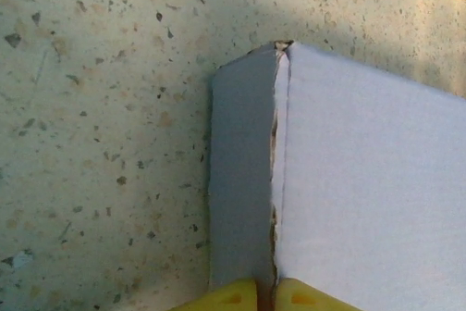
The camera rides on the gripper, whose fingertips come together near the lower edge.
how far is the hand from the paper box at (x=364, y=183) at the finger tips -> 5 cm
